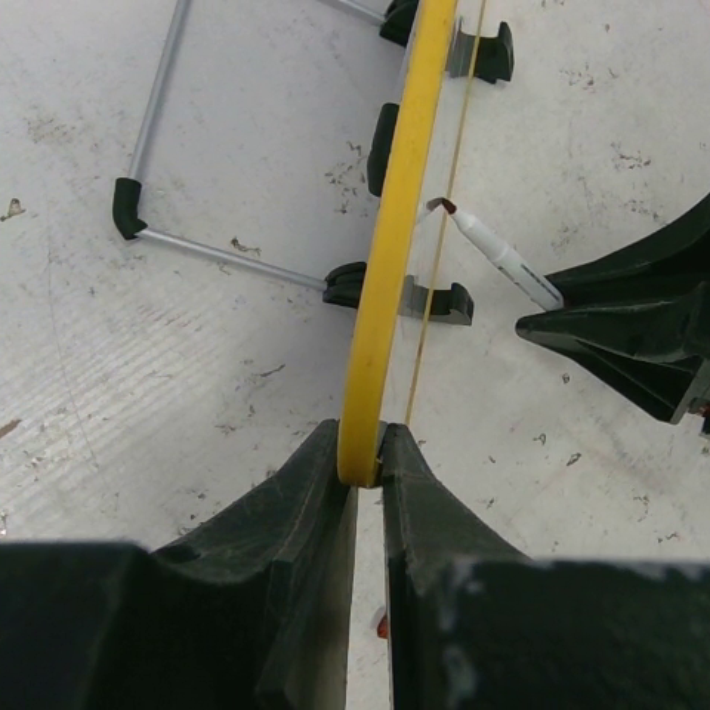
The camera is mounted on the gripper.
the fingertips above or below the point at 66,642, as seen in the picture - Above.
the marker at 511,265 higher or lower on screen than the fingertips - Higher.
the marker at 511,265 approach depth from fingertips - 11.5 centimetres.
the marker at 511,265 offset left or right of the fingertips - 5.4 centimetres to the right.
